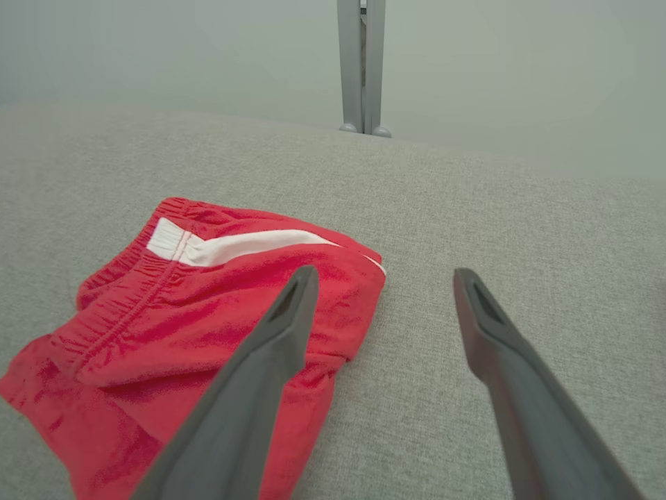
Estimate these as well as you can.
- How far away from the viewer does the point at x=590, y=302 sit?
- 20.7 cm
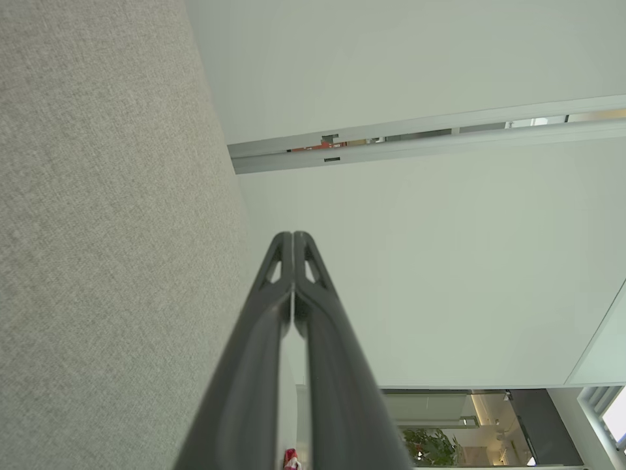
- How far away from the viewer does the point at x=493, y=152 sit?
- 69.7 cm
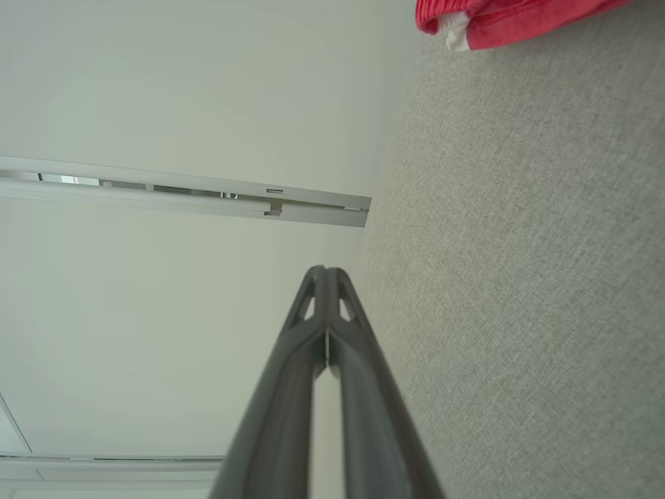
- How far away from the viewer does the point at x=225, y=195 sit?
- 68.3 cm
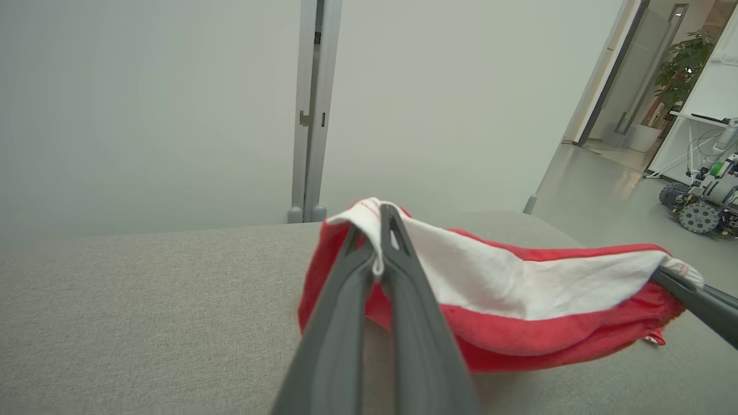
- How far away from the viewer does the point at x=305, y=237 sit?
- 45.2 cm
